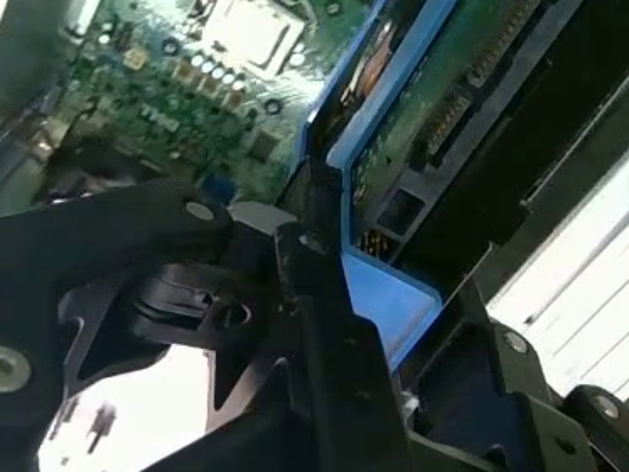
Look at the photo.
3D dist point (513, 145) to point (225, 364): 63 mm
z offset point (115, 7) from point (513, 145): 308 mm
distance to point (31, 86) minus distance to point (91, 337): 311 mm
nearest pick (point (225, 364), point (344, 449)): point (344, 449)
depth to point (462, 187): 121 mm
